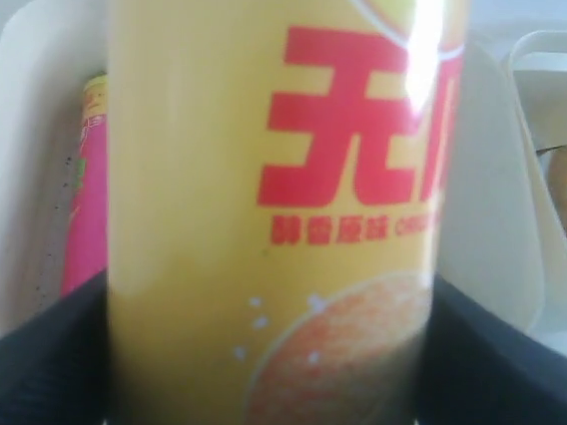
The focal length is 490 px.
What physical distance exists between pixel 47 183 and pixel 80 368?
1.004ft

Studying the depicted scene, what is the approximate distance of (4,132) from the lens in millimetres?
299

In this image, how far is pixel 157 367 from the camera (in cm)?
8.3

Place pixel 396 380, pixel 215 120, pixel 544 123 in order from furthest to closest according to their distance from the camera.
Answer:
pixel 544 123
pixel 396 380
pixel 215 120

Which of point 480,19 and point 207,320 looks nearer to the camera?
point 207,320

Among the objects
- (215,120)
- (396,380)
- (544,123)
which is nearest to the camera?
(215,120)

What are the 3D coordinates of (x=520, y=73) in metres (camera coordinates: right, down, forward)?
(0.210, -0.124, 0.441)

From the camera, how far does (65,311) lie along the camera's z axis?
0.292ft

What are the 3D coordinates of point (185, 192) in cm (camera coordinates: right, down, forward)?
(-1.5, -0.3, 7.4)

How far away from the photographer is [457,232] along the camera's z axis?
1.352 ft

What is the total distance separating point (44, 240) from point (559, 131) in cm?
47.0

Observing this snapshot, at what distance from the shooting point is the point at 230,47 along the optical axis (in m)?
0.07

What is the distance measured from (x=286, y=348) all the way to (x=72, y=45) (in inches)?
13.18

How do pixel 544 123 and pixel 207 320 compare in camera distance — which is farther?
pixel 544 123

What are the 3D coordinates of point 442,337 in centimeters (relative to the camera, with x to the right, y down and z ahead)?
(3.0, 2.4, 9.5)

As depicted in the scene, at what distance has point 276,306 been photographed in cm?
7.7

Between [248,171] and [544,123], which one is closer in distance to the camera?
[248,171]

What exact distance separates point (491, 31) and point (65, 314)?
400 millimetres

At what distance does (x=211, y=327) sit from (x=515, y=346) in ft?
0.16

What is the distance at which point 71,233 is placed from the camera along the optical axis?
344mm

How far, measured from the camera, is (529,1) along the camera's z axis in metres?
0.36

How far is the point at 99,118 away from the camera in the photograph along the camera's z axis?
0.38 metres

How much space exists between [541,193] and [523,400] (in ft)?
1.02
